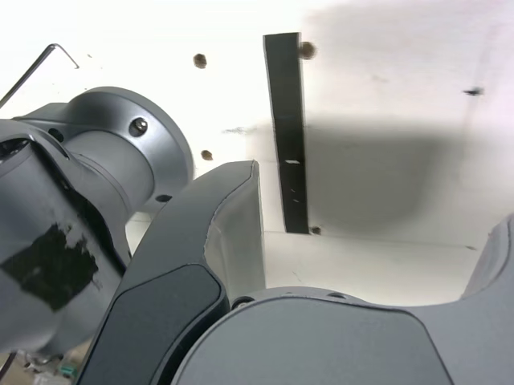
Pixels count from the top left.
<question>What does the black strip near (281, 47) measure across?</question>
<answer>about 18 mm</answer>
